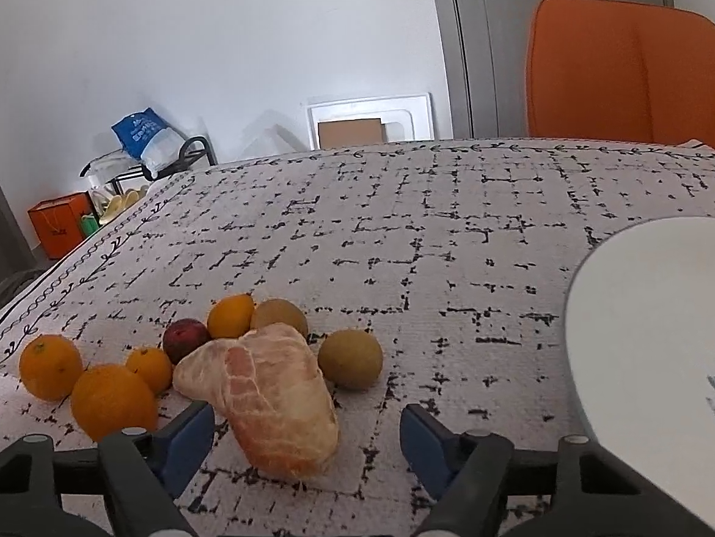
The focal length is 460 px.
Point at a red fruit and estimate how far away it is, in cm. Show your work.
Location: (186, 335)
Opposite edges: (164, 350), (203, 323)
Span in the image = sqrt((203 - 164)^2 + (350 - 323)^2) = 47 px
Real span ≈ 2.5 cm
Depth = focal length * real span / span in the image = 460 * 2.5 / 47 = 24.5 cm
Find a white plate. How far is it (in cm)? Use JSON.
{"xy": [674, 307], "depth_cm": 16.4}
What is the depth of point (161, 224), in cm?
40.7
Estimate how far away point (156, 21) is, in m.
1.56
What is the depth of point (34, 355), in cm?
21.9
